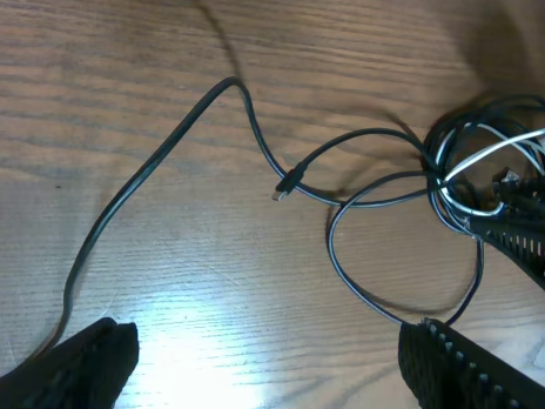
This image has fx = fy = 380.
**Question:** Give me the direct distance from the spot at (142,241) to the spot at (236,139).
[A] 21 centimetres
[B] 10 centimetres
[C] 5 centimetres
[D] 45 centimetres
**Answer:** B

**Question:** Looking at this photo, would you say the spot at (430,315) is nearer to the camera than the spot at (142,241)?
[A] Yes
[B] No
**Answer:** B

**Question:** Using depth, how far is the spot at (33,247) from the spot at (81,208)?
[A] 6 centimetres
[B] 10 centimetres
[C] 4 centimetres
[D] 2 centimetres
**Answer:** C

